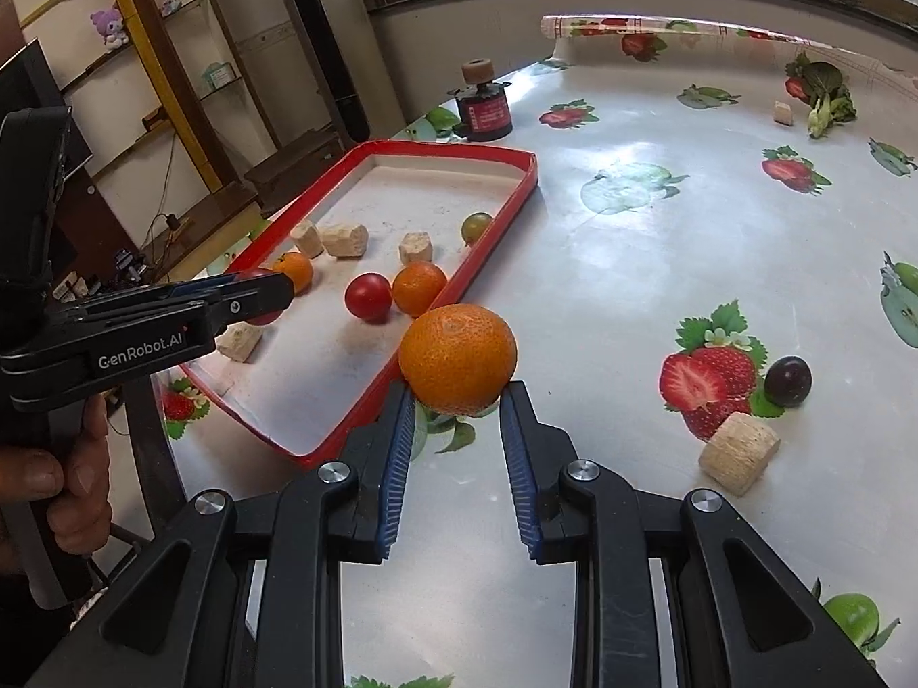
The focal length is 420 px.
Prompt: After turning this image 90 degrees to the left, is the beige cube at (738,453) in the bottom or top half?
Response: top

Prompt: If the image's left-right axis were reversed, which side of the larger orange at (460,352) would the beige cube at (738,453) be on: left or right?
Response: left

